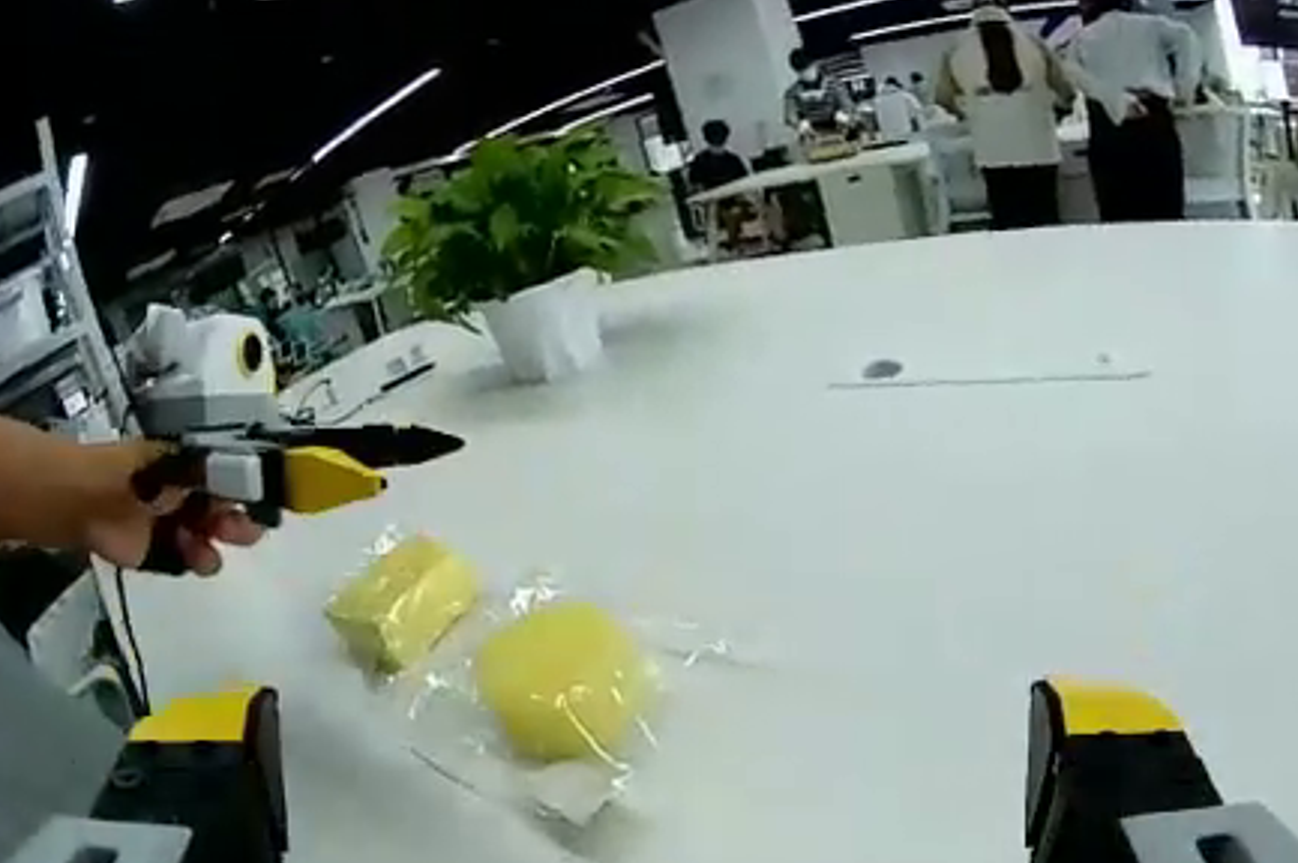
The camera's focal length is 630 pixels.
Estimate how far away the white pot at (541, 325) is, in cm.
84.6
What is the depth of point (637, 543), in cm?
42.0
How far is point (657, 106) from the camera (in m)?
5.632
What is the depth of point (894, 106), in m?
4.522
